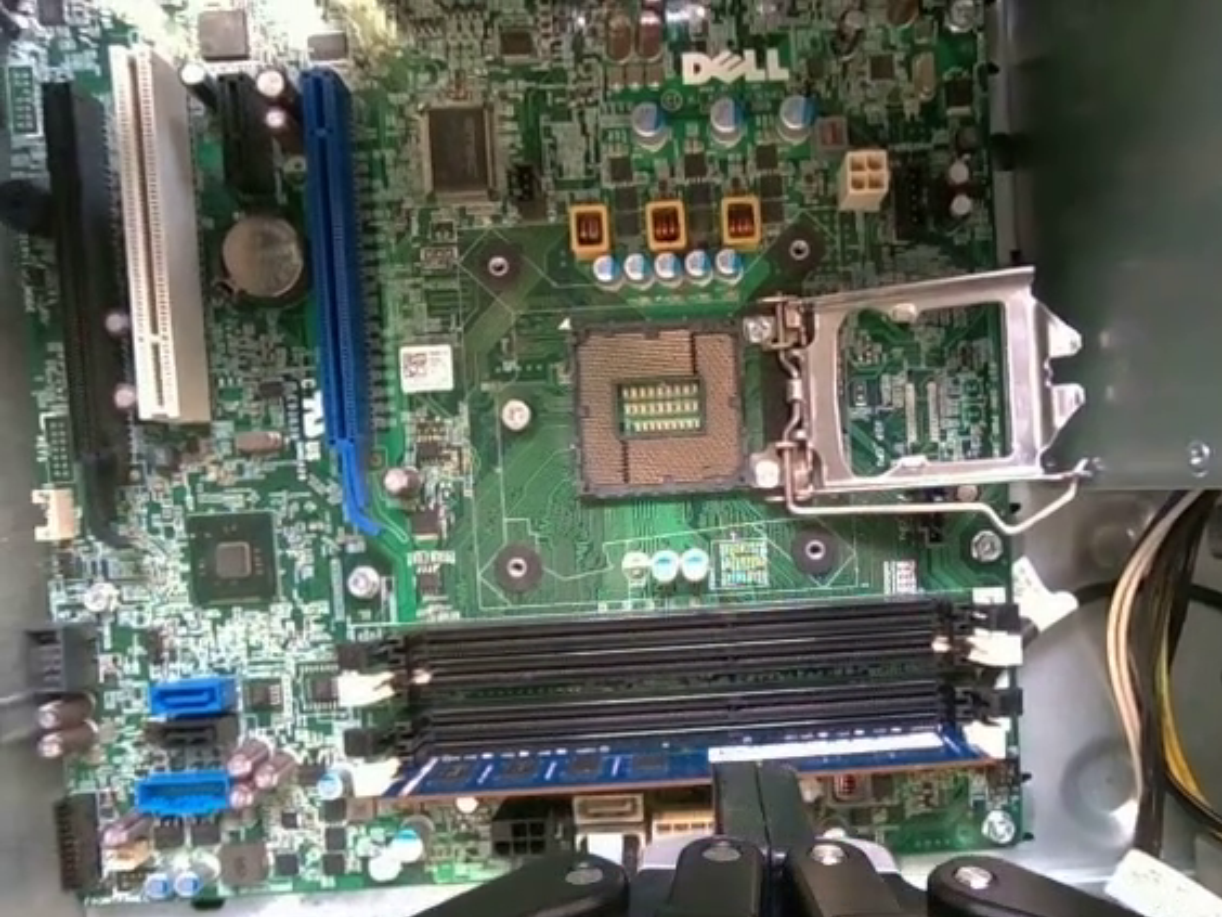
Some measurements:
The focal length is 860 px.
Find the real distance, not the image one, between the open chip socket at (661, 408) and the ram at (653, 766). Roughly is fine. 86 millimetres
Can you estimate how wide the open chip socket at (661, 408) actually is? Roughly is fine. 40 millimetres
